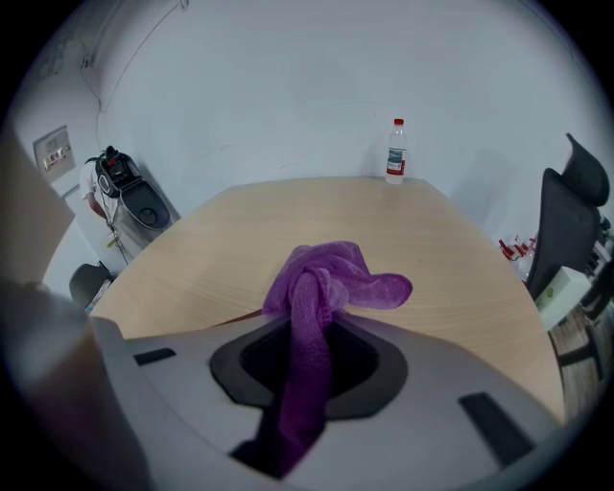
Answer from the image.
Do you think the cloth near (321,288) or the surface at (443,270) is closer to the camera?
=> The cloth near (321,288)
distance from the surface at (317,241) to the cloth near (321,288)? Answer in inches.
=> Roughly 7.1 in
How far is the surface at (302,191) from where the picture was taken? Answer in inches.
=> Roughly 19.9 in
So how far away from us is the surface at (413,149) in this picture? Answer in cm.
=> Roughly 47.7 cm
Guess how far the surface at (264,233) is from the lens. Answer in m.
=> Roughly 0.319 m
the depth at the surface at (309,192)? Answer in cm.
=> Roughly 49.3 cm
